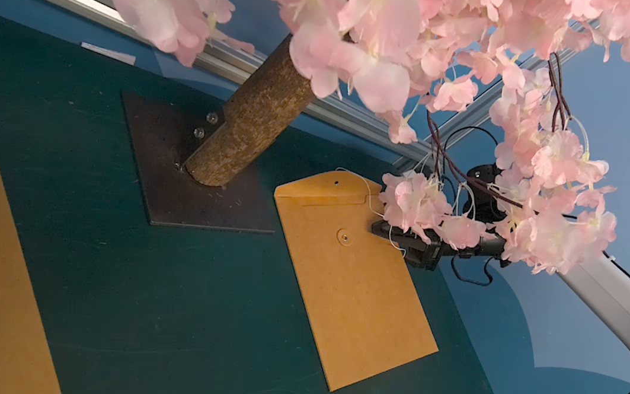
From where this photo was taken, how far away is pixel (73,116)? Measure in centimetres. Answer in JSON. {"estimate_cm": 39.3}
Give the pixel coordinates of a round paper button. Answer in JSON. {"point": [343, 235]}
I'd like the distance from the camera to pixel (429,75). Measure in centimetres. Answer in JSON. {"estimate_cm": 31.0}
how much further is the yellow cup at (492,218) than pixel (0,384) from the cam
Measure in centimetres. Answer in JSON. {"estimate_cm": null}
